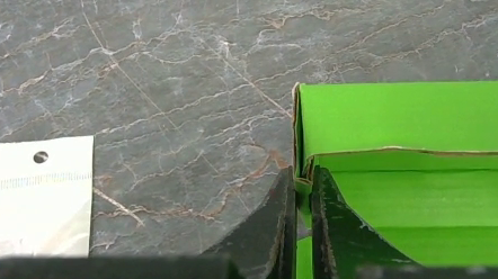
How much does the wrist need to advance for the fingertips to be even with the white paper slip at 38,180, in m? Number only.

0.024

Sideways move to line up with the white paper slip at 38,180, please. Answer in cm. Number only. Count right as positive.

-11.7

